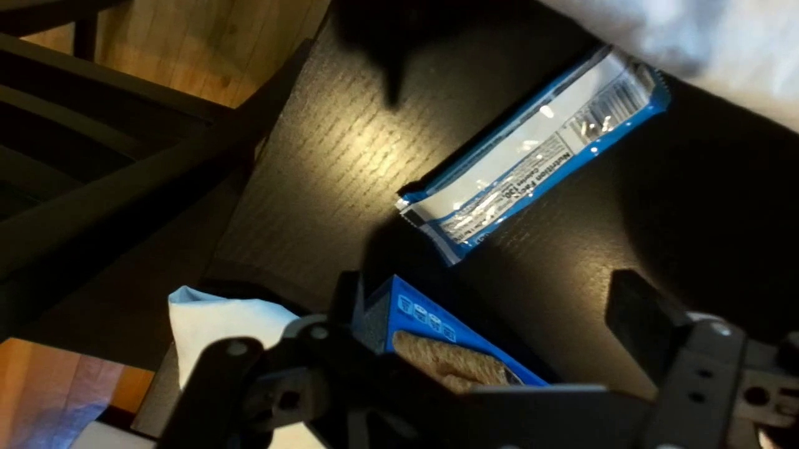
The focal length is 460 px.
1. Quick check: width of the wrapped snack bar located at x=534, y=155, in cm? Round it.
4 cm.
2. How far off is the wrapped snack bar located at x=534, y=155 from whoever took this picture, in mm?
234 mm.
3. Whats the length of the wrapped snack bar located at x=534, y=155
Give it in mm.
138 mm.
